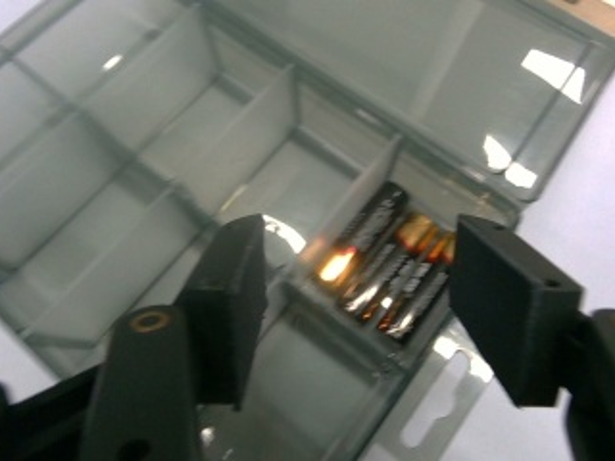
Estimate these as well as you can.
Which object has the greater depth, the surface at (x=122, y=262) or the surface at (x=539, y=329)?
The surface at (x=122, y=262)
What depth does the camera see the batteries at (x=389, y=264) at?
15.6 cm
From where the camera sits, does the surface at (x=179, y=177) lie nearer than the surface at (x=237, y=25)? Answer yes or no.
Yes
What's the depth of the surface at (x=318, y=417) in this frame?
15.3 cm
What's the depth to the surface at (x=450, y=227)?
17.3 cm
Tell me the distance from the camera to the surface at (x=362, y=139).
18.6 cm
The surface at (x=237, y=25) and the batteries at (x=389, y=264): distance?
11.5 cm
